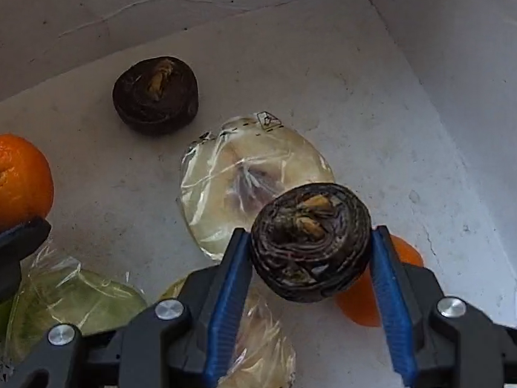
Jaw opening for the dark brown wrinkled round fruit seen at 312,236?
(A) 0.7 inches (B) 1.4 inches (C) 6.4 inches (D) 3.0 inches
Answer: B
The dark brown wrinkled round fruit seen at 312,236 and the small orange fruit seen at 6,189: distance?
(A) 4.0 inches (B) 8.4 inches (C) 17.7 inches
Answer: A
What depth does the camera see the small orange fruit seen at 6,189 at?
(A) 3.5 inches (B) 6.1 inches (C) 2.1 inches
Answer: A
Find the distance between the dark brown wrinkled round fruit seen at 312,236 and the camera.
(A) 4.3 inches (B) 9.4 inches (C) 20.6 inches
Answer: A
